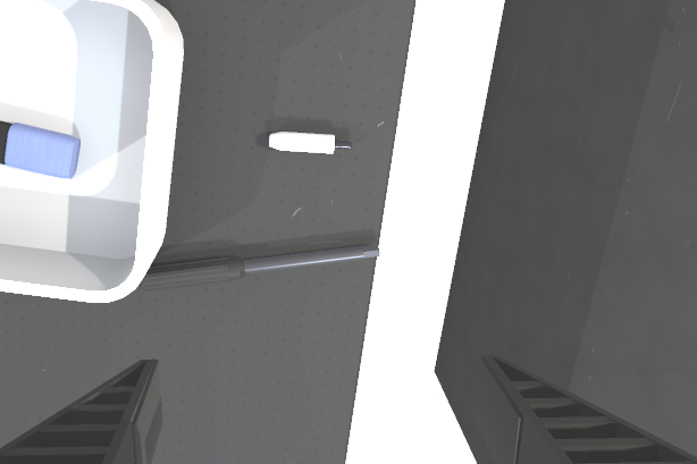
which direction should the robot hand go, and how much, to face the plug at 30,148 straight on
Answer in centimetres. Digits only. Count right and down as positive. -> (-15.0, -1.4)
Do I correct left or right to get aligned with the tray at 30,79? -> left
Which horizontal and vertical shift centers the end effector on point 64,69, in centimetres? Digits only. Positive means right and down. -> (-13.2, -5.7)
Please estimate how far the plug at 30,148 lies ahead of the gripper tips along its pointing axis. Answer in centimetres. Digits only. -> 20.6
